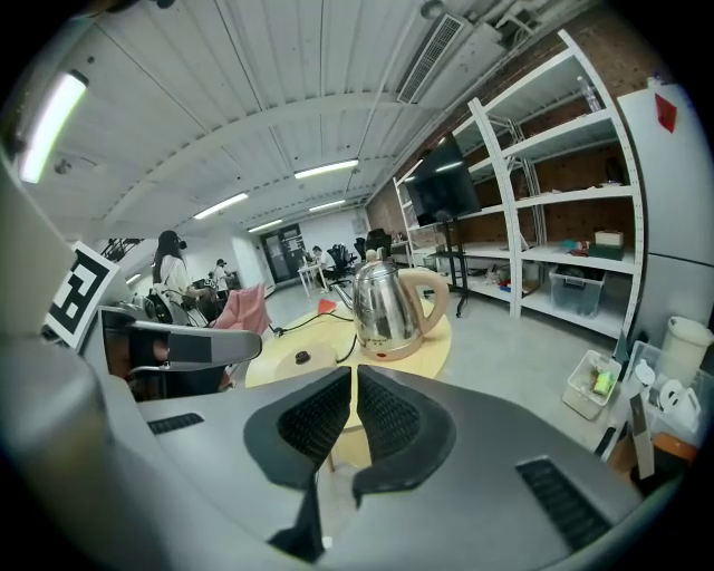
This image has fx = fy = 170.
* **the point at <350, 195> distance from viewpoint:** 17 ft
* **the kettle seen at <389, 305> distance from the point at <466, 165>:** 5 ft
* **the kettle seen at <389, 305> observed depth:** 1 ft
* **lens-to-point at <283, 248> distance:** 17 ft
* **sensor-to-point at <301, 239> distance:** 17 ft
